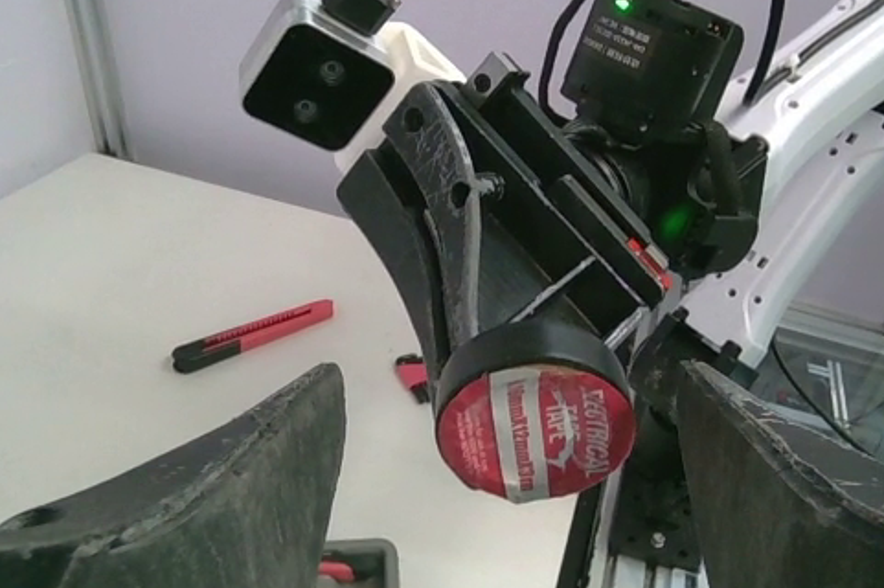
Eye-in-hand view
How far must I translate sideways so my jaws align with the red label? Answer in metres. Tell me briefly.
About 0.005 meters to the right.
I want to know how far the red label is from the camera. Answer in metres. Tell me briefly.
Roughly 0.150 meters.
